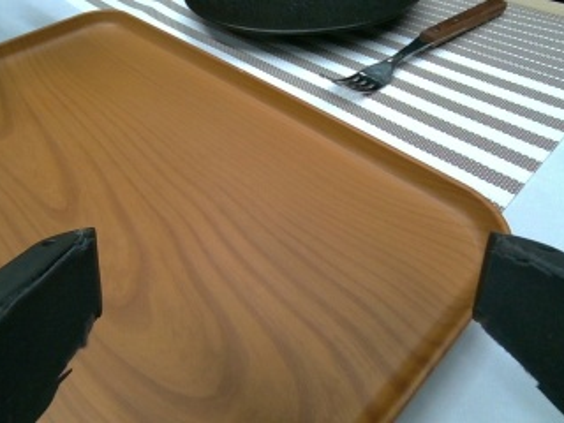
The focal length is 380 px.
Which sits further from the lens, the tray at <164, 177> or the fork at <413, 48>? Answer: fork
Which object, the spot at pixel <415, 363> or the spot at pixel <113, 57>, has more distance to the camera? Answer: spot at pixel <113, 57>
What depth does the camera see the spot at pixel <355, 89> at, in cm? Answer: 26.5
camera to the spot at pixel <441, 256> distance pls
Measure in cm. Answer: 17.5
